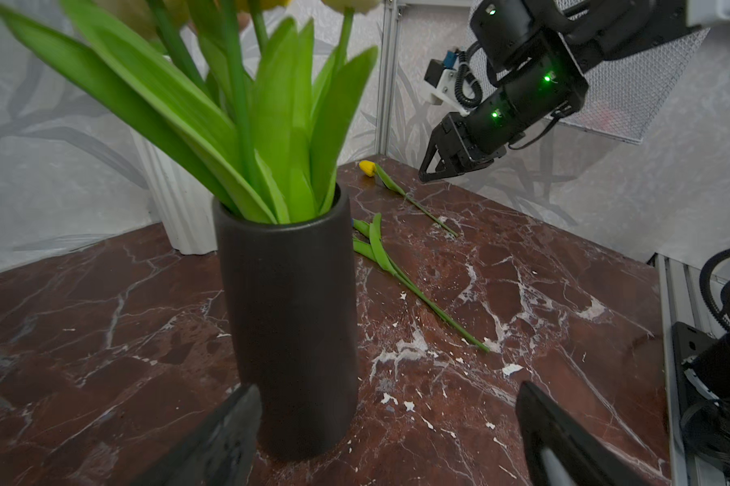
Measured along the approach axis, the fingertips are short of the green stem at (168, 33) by 5 cm.
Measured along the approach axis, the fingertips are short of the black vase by 5 cm.
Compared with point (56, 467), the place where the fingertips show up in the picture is higher.
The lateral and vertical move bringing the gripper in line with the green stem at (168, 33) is 7 cm to the left and 11 cm up.
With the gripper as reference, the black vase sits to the left.
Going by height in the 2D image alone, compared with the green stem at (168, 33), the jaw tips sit lower.
